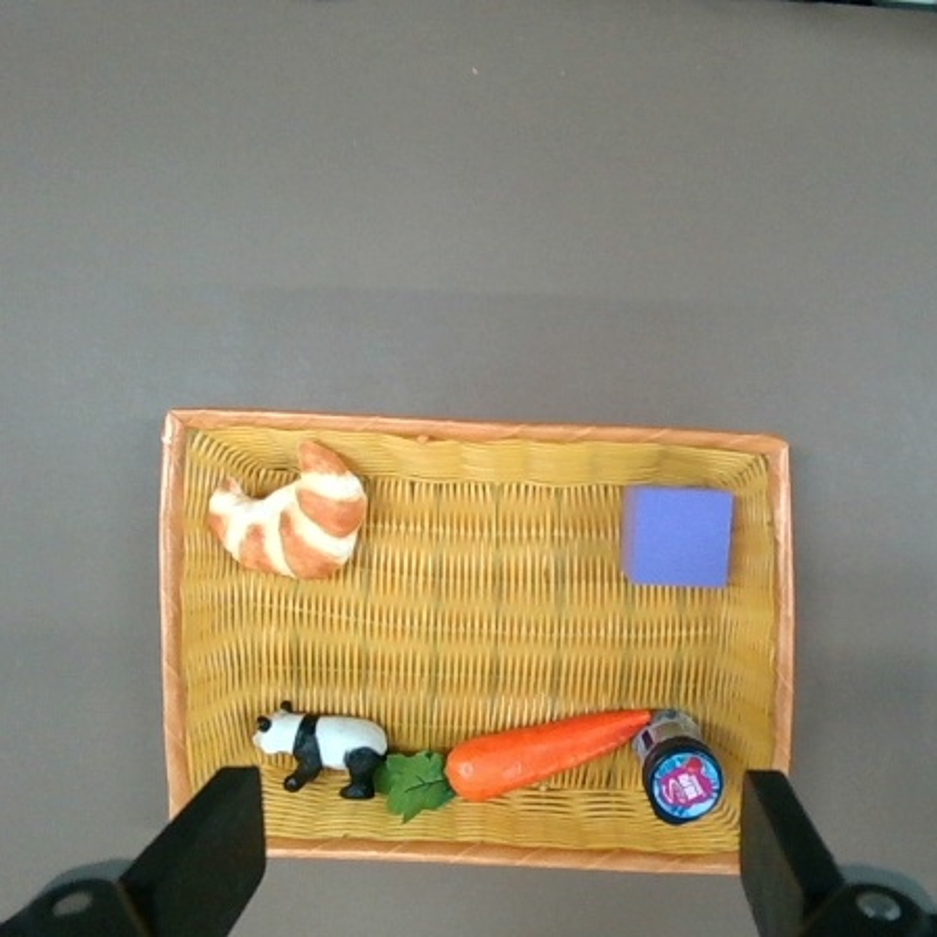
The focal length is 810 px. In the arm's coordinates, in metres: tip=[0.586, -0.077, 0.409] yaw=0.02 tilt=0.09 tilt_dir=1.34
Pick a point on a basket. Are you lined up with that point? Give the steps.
Basket: at (484, 611)
Where the gripper would land: (526, 600)
Gap right in the picture ≈ -0.030 m
Gap up in the picture ≈ -0.007 m
Picture right, in the arm's axes = (cos(yaw), sin(yaw)) = (cos(0.02), sin(0.02)) = (1.000, 0.020)
Picture up, in the arm's axes = (-sin(yaw), cos(yaw)) = (-0.020, 1.000)
Move = gap right × picture right + gap up × picture up = -0.030 × (1.000, 0.020) + (-0.007) × (-0.020, 1.000) = (-0.030, -0.008) m
Target = tip + move = (0.586, -0.077) + (-0.030, -0.008) = (0.556, -0.085) m
Length of the move = √((-0.030)² + (-0.008)²) = 0.031 m
Lined up (within 0.02 m)? 0.031 ≥ 0.02, so no
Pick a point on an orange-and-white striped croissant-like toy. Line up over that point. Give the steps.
Orange-and-white striped croissant-like toy: at (298, 532)
Where the gripper would land: (526, 600)
Gap right in the picture ≈ -0.145 m
Gap up in the picture ≈ 0.052 m
Picture right, in the arm's axes = (cos(yaw), sin(yaw)) = (cos(0.02), sin(0.02)) = (1.000, 0.020)
Picture up, in the arm's axes = (-sin(yaw), cos(yaw)) = (-0.020, 1.000)
Move = gap right × picture right + gap up × picture up = -0.145 × (1.000, 0.020) + 0.052 × (-0.020, 1.000) = (-0.146, 0.049) m
Target = tip + move = (0.586, -0.077) + (-0.146, 0.049) = (0.440, -0.028) m
Length of the move = √((-0.146)² + 0.049²) = 0.154 m
Lined up before the move (within 0.02 m)? 0.154 ≥ 0.02, so no
